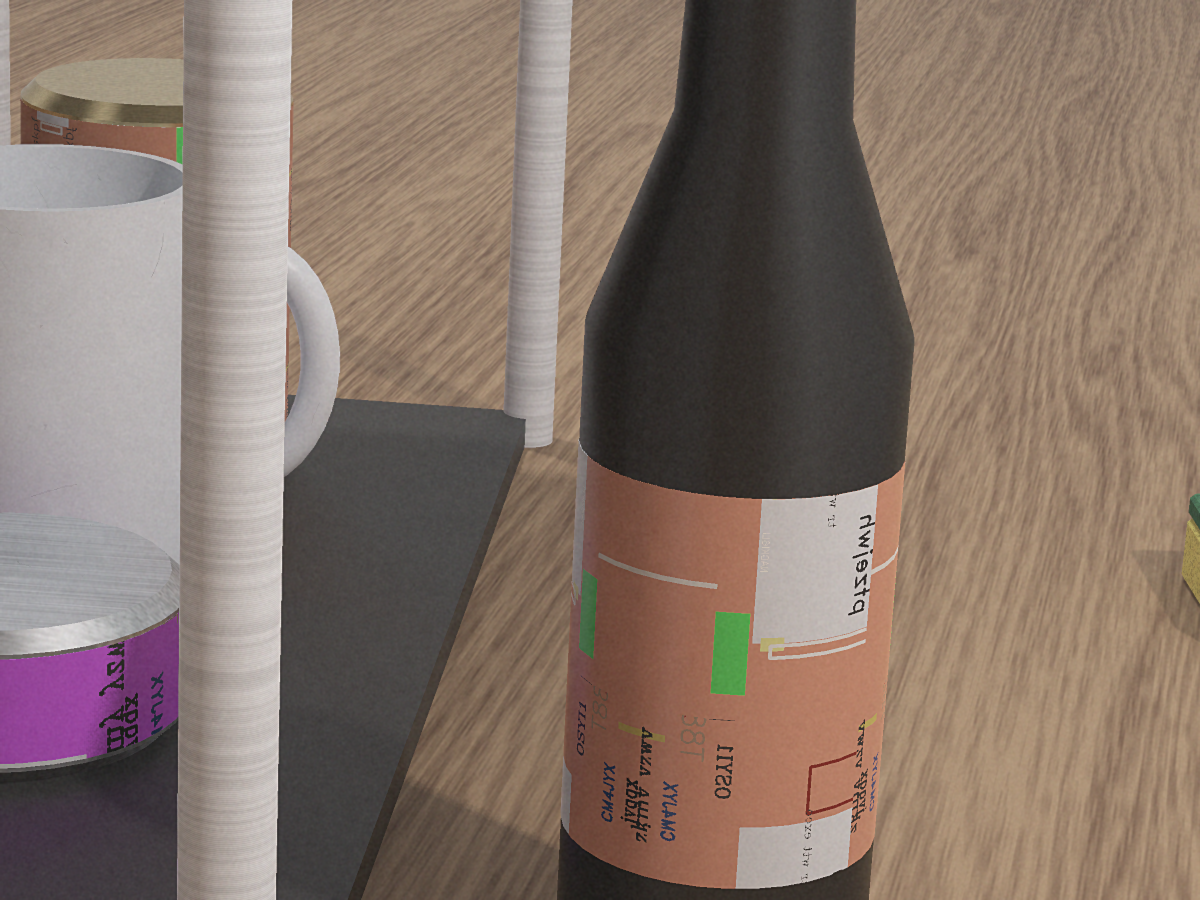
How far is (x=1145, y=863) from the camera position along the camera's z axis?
0.681 metres

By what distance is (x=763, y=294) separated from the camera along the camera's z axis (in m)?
0.537

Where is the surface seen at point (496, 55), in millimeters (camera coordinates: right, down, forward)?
(-52, -198, 1557)

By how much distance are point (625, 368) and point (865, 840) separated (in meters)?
0.105

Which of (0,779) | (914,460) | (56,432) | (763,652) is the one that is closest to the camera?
(763,652)

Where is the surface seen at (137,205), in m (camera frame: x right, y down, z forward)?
(-0.112, -0.059, 0.753)

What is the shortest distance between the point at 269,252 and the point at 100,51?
1097 mm

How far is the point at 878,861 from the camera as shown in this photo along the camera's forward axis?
675 millimetres

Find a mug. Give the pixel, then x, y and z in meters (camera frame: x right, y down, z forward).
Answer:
[113,339], at (-0.119, -0.027, 0.758)

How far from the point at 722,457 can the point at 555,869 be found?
15.3cm

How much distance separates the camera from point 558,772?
2.337 ft

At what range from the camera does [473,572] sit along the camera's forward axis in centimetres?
82.2

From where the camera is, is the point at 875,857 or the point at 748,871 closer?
the point at 748,871

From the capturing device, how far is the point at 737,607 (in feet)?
1.804

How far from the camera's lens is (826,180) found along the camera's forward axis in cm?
54.1

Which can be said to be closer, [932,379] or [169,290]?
[169,290]

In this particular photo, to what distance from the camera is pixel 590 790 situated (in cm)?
57.5

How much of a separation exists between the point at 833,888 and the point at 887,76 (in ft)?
3.342
